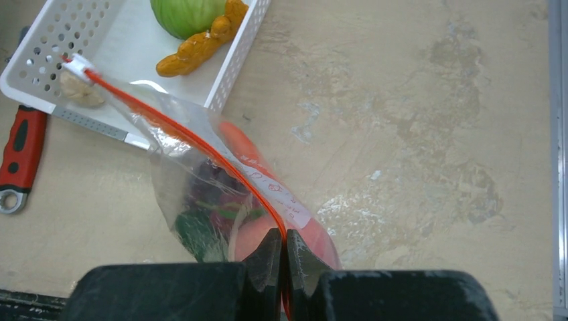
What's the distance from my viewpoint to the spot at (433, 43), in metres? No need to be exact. Approximately 0.43 m.
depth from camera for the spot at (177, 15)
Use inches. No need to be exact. Approximately 13 in.
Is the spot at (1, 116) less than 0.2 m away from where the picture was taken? No.
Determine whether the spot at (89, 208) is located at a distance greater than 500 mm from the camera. No.
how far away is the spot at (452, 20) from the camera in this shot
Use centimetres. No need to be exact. Approximately 44 cm.
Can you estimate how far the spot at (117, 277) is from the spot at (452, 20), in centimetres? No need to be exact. Approximately 54 cm.
